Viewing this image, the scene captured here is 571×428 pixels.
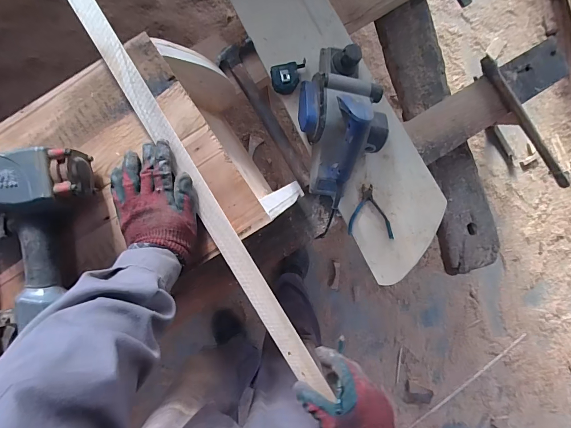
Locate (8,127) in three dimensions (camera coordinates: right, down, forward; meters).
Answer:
(-0.407, -0.127, 0.496)

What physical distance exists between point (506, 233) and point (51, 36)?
1940mm

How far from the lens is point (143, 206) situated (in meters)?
0.463

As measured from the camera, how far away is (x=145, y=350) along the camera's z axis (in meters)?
0.318

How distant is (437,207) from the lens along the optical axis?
79.7 centimetres

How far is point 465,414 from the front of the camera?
133.5cm

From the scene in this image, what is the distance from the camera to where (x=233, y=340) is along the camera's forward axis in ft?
4.040

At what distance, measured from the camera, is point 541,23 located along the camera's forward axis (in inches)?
57.67

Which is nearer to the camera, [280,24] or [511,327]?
[280,24]

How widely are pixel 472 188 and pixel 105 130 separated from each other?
85.1 cm

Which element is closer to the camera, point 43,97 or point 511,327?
point 43,97

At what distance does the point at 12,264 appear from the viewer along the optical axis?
0.482 metres

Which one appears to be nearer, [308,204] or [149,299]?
[149,299]

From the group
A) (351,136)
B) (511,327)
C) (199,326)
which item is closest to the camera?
(351,136)

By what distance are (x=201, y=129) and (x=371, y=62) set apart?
1.104m

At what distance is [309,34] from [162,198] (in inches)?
22.83

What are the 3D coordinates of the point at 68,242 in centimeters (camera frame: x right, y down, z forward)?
(-30.6, 4.0, 47.6)

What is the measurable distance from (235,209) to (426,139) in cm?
54.9

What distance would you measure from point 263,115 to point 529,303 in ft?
4.473

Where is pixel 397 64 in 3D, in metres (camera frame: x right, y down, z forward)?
(0.298, -0.400, 0.899)

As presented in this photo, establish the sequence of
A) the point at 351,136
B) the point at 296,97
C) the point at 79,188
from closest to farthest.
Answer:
1. the point at 79,188
2. the point at 351,136
3. the point at 296,97

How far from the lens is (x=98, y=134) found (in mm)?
508

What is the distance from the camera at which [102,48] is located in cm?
49.4
